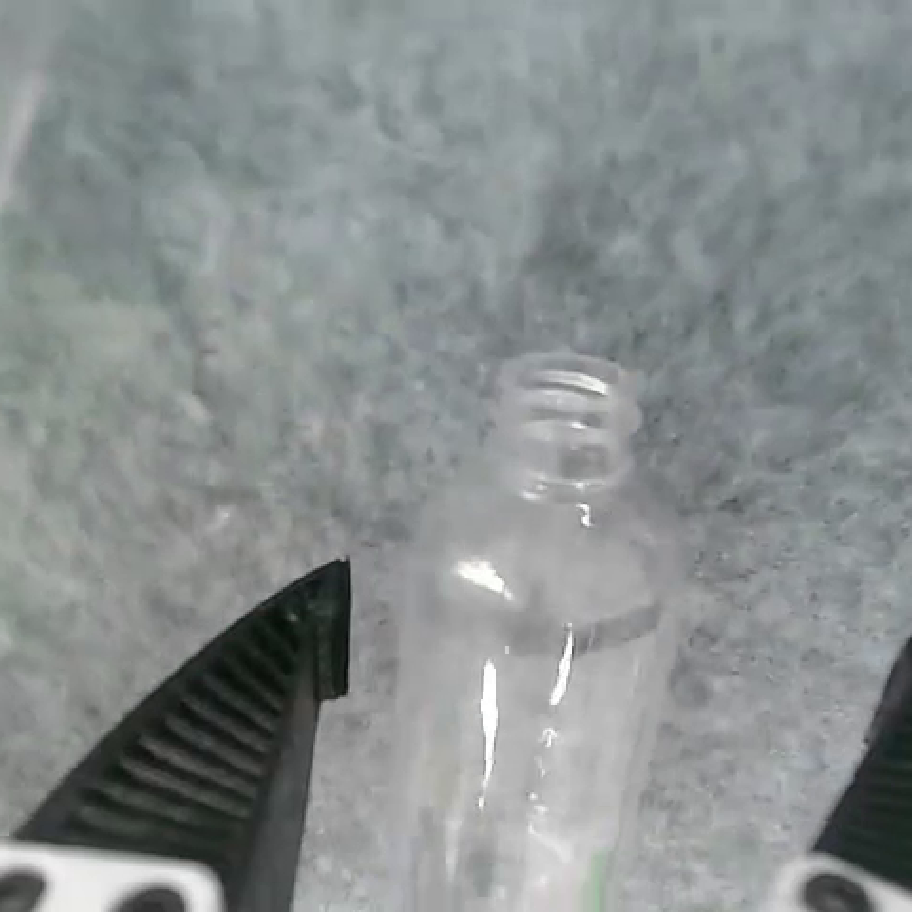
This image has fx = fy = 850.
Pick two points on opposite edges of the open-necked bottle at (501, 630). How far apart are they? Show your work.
Actual span: about 4.9 cm
Edge pixels: (401, 628), (675, 636)
Span in the image = sqrt((675 - 401)^2 + (636 - 628)^2) = 274 px
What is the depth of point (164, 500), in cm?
14.7
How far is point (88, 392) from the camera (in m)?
0.138
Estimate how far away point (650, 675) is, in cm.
15.4
